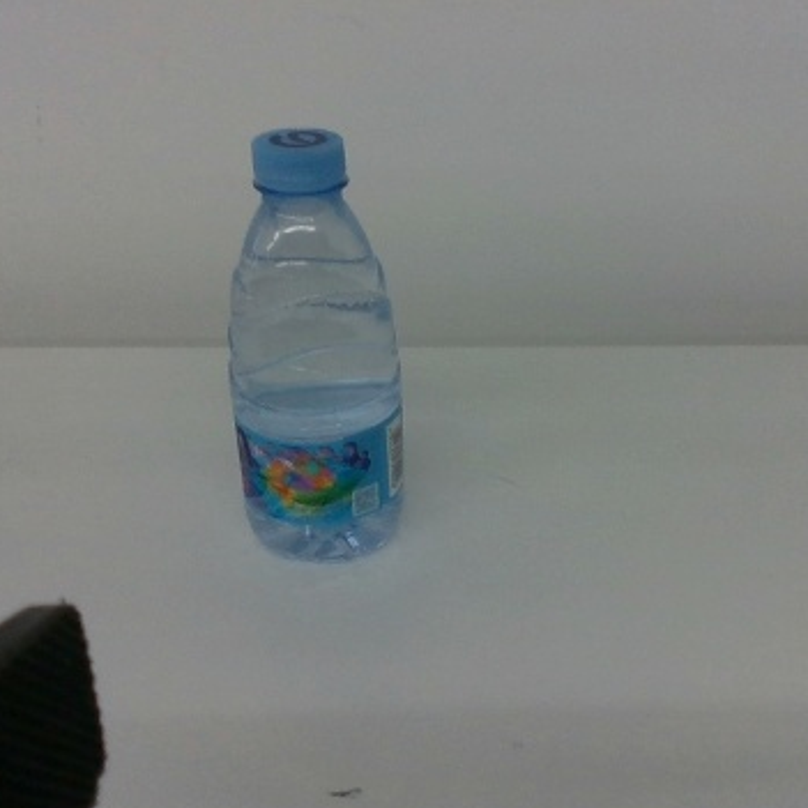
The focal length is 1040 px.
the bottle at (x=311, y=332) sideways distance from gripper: left by 5.8 cm
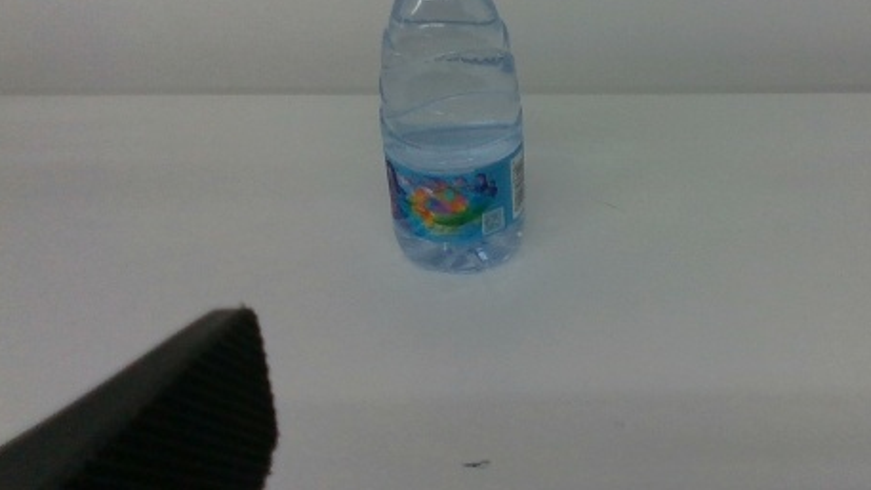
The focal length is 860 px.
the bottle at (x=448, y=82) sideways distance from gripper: left by 5.8 cm
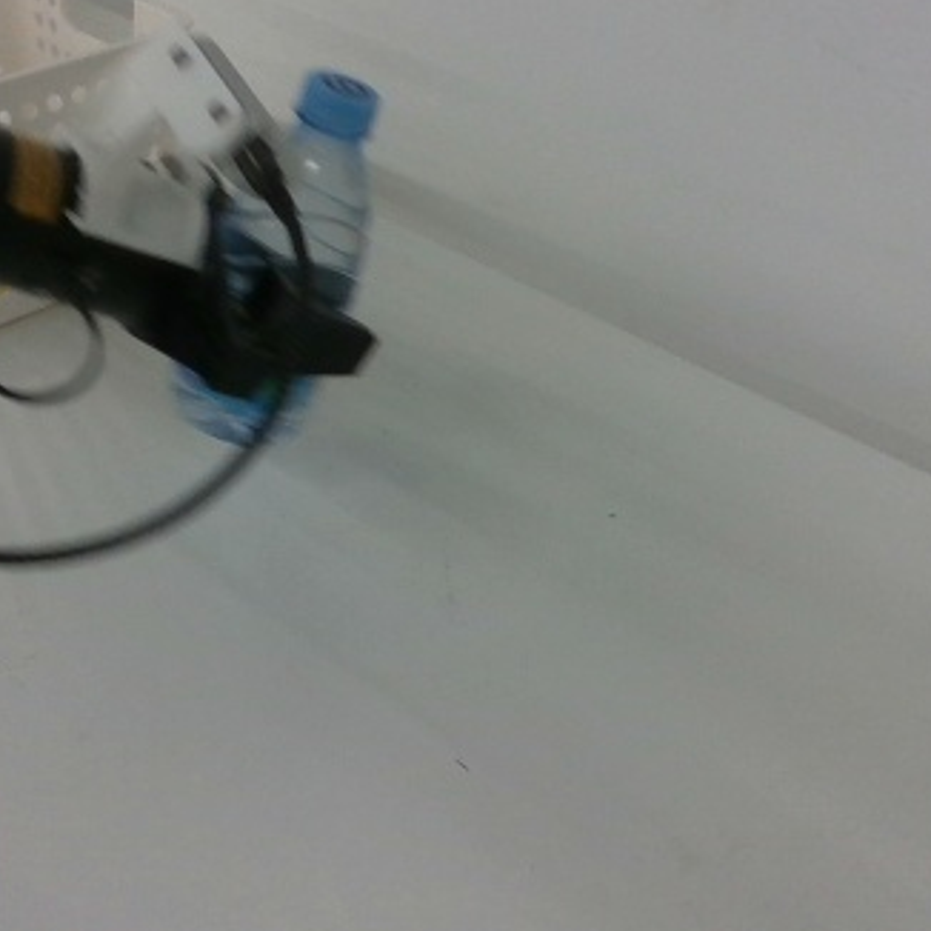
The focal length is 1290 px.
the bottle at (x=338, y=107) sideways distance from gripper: left by 3.8 cm
